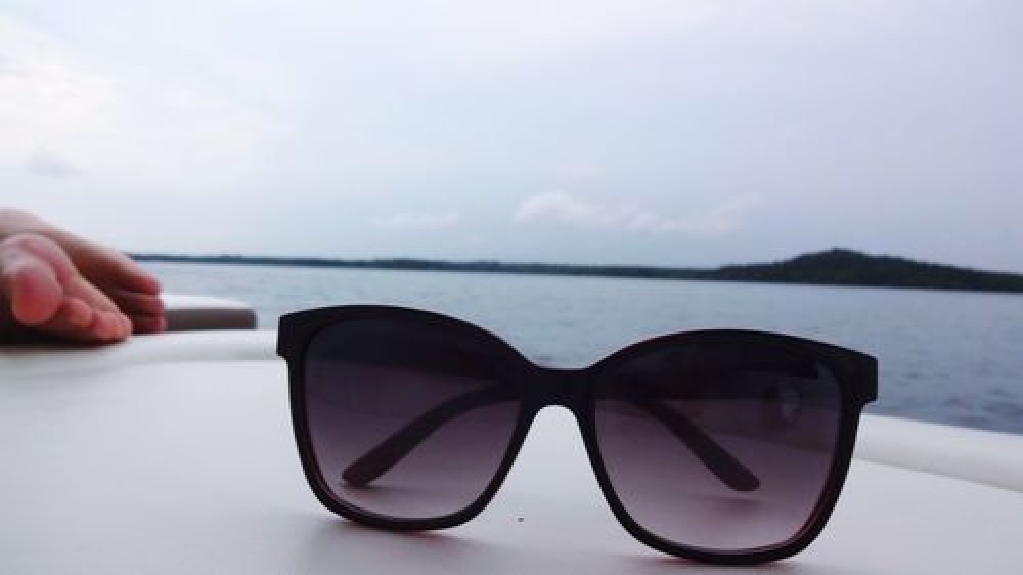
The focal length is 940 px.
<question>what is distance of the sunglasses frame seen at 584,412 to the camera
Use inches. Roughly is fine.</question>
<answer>Its depth is about 9 inches.</answer>
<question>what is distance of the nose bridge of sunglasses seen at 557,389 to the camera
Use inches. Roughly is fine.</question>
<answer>Its depth is about 9 inches.</answer>
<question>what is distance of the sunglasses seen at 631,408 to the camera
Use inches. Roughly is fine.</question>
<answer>Its depth is about 9 inches.</answer>
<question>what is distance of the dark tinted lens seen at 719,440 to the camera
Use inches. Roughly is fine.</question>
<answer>Its depth is about 9 inches.</answer>
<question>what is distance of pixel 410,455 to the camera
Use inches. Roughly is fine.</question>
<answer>Its depth is about 9 inches.</answer>
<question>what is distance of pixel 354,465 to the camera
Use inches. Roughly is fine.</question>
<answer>Its depth is about 9 inches.</answer>
